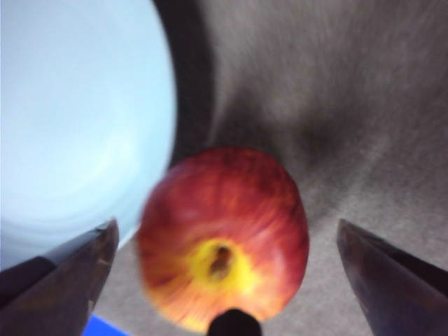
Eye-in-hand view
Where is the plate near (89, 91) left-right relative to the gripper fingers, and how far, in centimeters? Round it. left 8 cm
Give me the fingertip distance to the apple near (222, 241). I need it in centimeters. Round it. 2 cm
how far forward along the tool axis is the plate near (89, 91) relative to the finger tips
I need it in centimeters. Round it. 7 cm
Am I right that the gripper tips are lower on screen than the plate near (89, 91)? yes
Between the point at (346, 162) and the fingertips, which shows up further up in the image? the point at (346, 162)
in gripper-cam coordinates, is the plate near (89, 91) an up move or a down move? up
